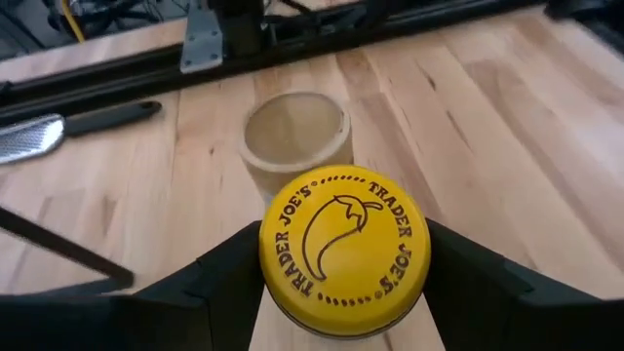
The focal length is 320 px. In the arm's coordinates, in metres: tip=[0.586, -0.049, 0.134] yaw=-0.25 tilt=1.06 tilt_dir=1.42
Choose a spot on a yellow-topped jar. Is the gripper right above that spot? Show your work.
Yellow-topped jar: pixel (342, 251)
Going straight down, the gripper lands at: (343, 233)
Offset right in the image ≈ 0.001 m
Offset up in the image ≈ -0.016 m
Image right, in the arm's axes = (cos(yaw), sin(yaw)) = (cos(-0.25), sin(-0.25)) = (0.969, -0.247)
Image up, in the arm's axes = (-sin(yaw), cos(yaw)) = (0.247, 0.969)
Move = offset right * image right + offset up * image up = 0.001 * (0.969, -0.247) + (-0.016) * (0.247, 0.969) = (-0.003, -0.016) m
Goal = tip + move = (0.586, -0.049) + (-0.003, -0.016) = (0.583, -0.065) m
Length of the move = sqrt((-0.003)^2 + (-0.016)^2) = 0.016 m
Lined up (within 0.02 m)? 0.016 < 0.02, so yes
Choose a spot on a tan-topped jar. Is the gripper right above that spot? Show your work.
Tan-topped jar: pixel (296, 136)
Going straight down, the gripper lands at: (343, 233)
Offset right in the image ≈ -0.021 m
Offset up in the image ≈ 0.063 m
Image right, in the arm's axes = (cos(yaw), sin(yaw)) = (cos(-0.25), sin(-0.25)) = (0.969, -0.247)
Image up, in the arm's axes = (-sin(yaw), cos(yaw)) = (0.247, 0.969)
Move = offset right * image right + offset up * image up = -0.021 * (0.969, -0.247) + 0.063 * (0.247, 0.969) = (-0.005, 0.066) m
Goal = tip + move = (0.586, -0.049) + (-0.005, 0.066) = (0.581, 0.017) m
Length of the move = sqrt((-0.005)^2 + 0.066^2) = 0.066 m
Lined up (within 0.02 m)? 0.066 >= 0.02, so no
